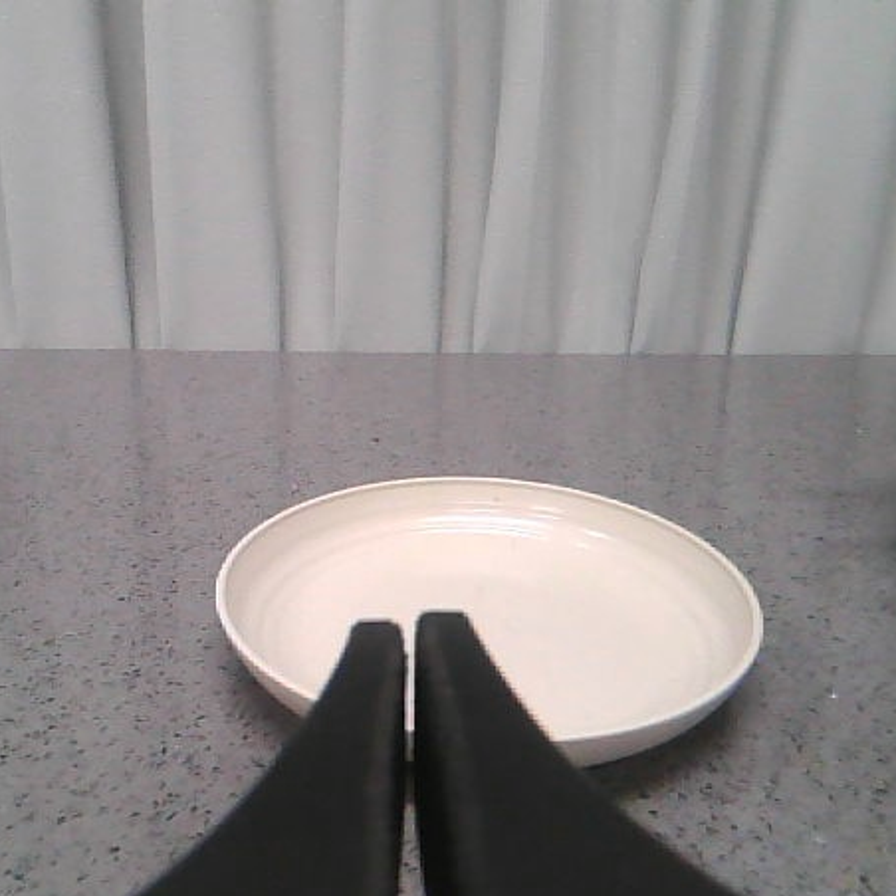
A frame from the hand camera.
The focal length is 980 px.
[request] Point to the cream plate.
[reply] (585, 593)
